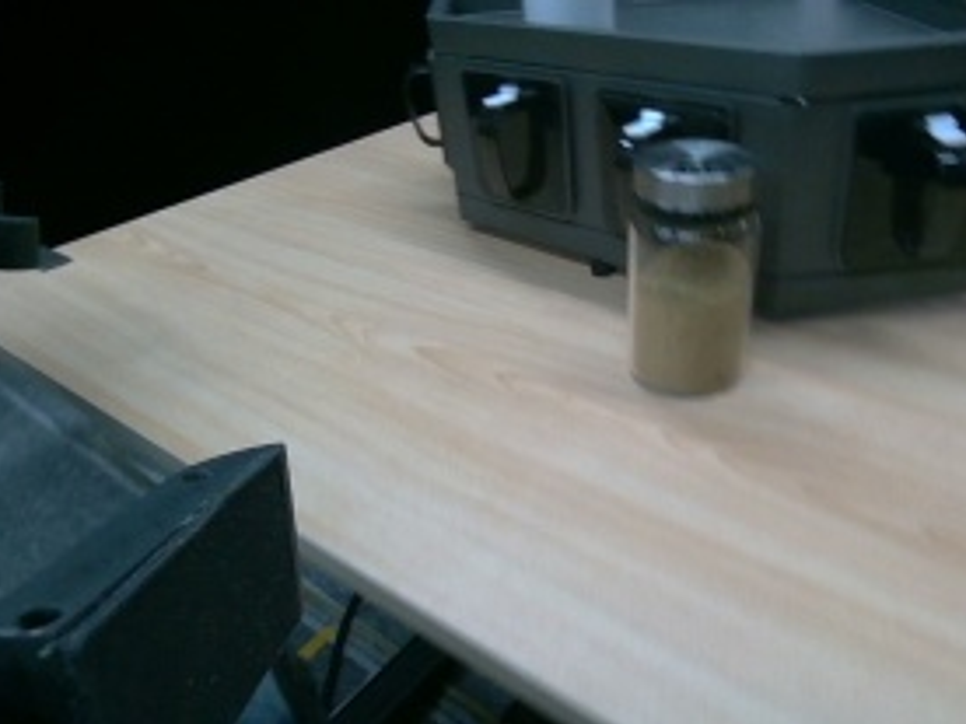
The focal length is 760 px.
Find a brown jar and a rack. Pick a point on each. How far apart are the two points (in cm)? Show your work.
Brown jar: pixel (691, 267), depth ~ 34.3 cm
Rack: pixel (796, 106), depth ~ 34.8 cm
Offset across the image ~ 9.0 cm
Depth offset = 34.8 - 34.3 = 0.5 cm
Straight-line distance = sqrt(offset across the image**2 + depth offset**2) = sqrt(9.0**2 + 0.5**2) = 9.0 cm
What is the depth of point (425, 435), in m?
0.353
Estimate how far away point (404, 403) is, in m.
0.376
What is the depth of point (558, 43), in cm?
41.7
